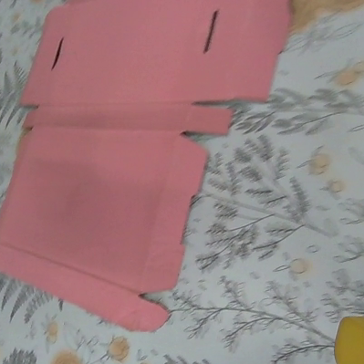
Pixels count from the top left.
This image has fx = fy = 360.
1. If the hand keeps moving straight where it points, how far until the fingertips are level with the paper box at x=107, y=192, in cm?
22.3
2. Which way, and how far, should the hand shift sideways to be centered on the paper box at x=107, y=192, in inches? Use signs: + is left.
1.7
